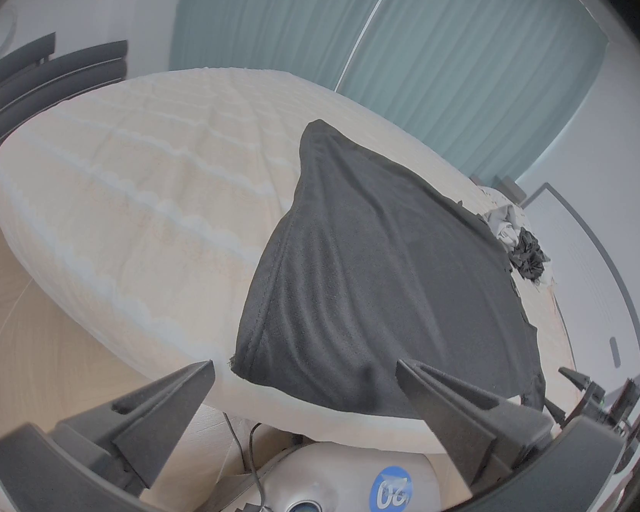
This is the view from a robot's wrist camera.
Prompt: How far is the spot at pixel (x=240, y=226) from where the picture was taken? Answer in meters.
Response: Somewhere near 0.151 m.

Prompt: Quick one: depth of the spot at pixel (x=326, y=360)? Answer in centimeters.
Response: Its depth is about 11.6 cm.

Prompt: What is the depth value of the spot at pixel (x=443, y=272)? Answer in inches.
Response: It's about 9.3 in away.

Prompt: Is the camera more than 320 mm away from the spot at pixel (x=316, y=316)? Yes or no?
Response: No.

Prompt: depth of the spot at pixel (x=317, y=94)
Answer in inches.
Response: The depth is 27.1 in.

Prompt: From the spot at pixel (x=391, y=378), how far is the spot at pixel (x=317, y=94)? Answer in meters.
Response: approx 0.937 m

